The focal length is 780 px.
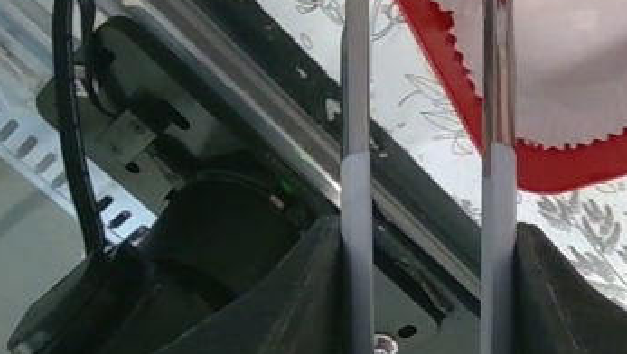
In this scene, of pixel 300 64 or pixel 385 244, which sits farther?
pixel 385 244

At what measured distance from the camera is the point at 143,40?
325 mm

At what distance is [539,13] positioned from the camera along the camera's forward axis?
0.859 ft

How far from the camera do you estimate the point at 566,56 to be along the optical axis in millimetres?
266

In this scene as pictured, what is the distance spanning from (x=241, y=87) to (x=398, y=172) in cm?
7.5

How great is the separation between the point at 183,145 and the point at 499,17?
22.3 cm

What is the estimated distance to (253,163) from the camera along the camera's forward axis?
1.117 feet

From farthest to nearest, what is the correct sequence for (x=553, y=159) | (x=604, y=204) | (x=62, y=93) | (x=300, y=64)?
(x=62, y=93) → (x=300, y=64) → (x=604, y=204) → (x=553, y=159)

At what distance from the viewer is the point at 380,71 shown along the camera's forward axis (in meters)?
0.30

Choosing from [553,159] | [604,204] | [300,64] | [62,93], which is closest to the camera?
[553,159]

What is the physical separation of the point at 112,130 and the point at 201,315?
0.369 feet

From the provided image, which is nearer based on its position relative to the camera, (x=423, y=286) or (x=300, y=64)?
(x=300, y=64)

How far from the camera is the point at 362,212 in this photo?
0.467 feet

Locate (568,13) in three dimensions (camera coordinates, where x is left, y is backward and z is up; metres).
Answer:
(-0.089, -0.258, 0.057)

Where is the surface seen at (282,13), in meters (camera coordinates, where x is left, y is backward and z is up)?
(0.011, -0.300, 0.062)

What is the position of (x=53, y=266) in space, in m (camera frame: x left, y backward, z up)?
(0.134, -0.440, -0.047)

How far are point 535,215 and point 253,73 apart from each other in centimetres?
13.2

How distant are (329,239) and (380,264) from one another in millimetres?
228

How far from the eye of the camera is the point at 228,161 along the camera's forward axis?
34.2cm

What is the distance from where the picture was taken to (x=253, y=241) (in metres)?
0.32

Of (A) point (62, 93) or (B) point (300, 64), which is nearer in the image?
(B) point (300, 64)

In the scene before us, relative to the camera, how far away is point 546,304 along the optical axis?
100mm

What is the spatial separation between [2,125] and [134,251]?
128mm
